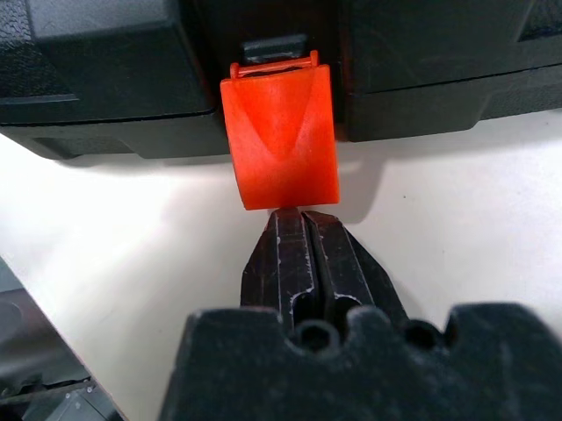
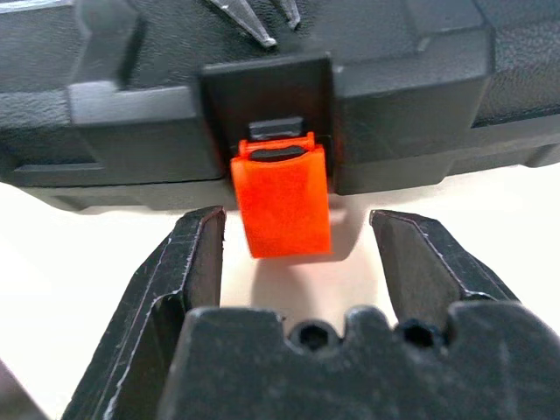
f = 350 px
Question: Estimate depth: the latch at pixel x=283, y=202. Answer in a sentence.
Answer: From where the picture was taken, the latch at pixel x=283, y=202 is about 101 millimeters away.

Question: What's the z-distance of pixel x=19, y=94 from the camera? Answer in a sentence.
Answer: Judging by eye, pixel x=19, y=94 is 92 millimeters from the camera.

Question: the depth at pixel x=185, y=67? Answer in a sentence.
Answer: In this image, the depth of pixel x=185, y=67 is roughly 87 millimeters.

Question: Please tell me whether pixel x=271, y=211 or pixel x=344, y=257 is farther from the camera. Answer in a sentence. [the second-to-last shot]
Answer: Of pixel x=271, y=211 and pixel x=344, y=257, the more distant from the viewpoint is pixel x=271, y=211.

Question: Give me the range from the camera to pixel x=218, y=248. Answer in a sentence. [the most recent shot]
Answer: Pixel x=218, y=248 lies at roughly 104 millimeters from the camera.

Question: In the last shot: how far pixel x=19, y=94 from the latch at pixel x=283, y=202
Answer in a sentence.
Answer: The distance from pixel x=19, y=94 to the latch at pixel x=283, y=202 is 78 millimeters.

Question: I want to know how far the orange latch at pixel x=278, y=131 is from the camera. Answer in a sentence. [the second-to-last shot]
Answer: The orange latch at pixel x=278, y=131 lies at roughly 88 millimeters from the camera.

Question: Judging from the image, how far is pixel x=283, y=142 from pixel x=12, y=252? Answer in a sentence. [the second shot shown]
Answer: As the crow flies, pixel x=283, y=142 to pixel x=12, y=252 is 133 millimeters.

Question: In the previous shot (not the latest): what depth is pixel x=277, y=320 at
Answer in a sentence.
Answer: Pixel x=277, y=320 appears at a camera distance of 60 millimeters.

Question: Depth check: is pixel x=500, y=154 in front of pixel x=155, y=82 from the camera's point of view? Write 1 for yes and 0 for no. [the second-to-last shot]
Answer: 0

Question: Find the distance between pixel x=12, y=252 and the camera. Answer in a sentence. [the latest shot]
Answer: From where the picture was taken, pixel x=12, y=252 is about 147 millimeters away.

